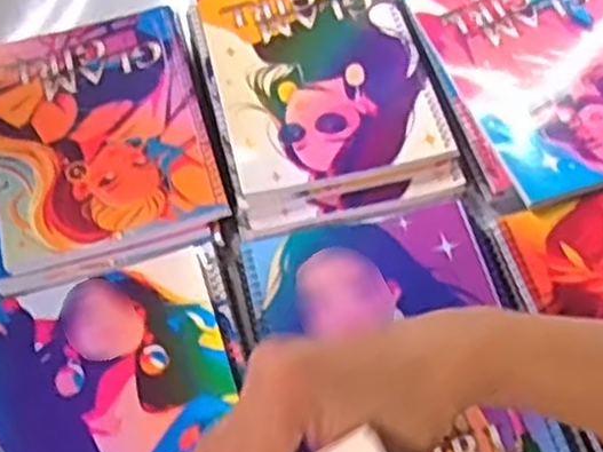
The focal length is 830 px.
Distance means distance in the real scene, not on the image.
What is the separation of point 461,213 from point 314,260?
10.2cm

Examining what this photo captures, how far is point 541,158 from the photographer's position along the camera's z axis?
0.555m

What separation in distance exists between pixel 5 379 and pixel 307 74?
292 millimetres

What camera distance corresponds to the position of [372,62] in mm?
601

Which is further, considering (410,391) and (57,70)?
(57,70)

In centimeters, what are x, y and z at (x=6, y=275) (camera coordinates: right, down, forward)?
(-18.9, 3.1, 52.5)

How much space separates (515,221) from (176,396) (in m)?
0.241

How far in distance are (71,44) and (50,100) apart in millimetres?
57

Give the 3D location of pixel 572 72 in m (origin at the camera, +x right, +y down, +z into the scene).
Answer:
(0.189, -0.107, 0.589)

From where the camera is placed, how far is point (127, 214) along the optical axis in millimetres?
542

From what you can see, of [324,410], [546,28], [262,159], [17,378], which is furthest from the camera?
[546,28]

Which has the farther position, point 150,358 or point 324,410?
point 150,358

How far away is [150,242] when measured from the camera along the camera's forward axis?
0.534 m

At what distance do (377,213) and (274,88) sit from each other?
119mm

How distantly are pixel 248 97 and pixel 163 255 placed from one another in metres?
0.133

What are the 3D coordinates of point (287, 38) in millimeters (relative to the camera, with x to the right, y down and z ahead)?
(-10, -138, 620)

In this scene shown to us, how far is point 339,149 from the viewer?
1.845 feet

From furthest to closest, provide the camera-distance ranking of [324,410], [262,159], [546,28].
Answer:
[546,28] > [262,159] > [324,410]

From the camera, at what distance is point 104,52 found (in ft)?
2.024

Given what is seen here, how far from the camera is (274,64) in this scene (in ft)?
1.982

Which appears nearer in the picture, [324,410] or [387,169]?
[324,410]

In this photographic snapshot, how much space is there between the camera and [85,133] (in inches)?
22.65

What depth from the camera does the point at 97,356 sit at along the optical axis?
494 millimetres
